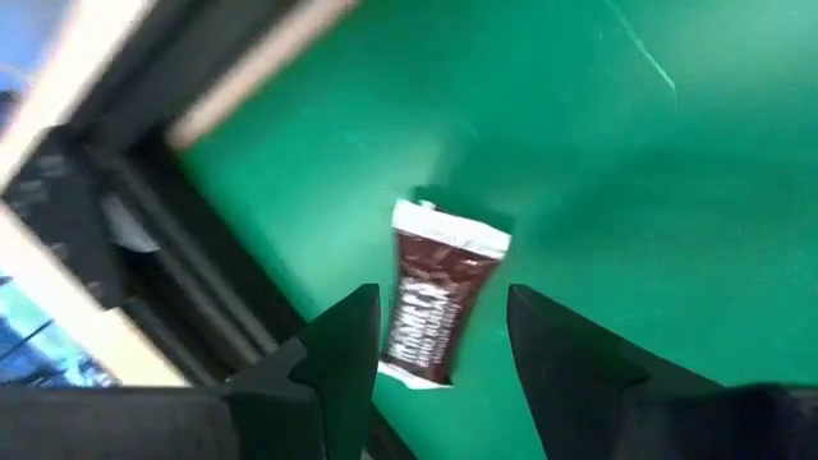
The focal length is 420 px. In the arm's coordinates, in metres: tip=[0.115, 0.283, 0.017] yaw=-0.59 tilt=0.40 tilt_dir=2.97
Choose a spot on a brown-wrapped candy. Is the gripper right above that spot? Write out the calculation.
Brown-wrapped candy: pixel (435, 297)
Spot straight below the gripper: (464, 275)
Error right in the picture: about -0.009 m
Error up in the picture: about -0.010 m
Picture right, in the arm's axes = (cos(yaw), sin(yaw)) = (cos(-0.59), sin(-0.59)) = (0.831, -0.556)
Picture up, in the arm's axes = (-sin(yaw), cos(yaw)) = (0.556, 0.831)
Move = error right * picture right + error up * picture up = -0.009 * (0.831, -0.556) + (-0.010) * (0.556, 0.831) = (-0.013, -0.003) m
Goal = tip + move = (0.115, 0.283) + (-0.013, -0.003) = (0.102, 0.280) m
Length of the move = sqrt((-0.013)^2 + (-0.003)^2) = 0.013 m
Lined up (within 0.02 m)? 0.013 < 0.02, so yes
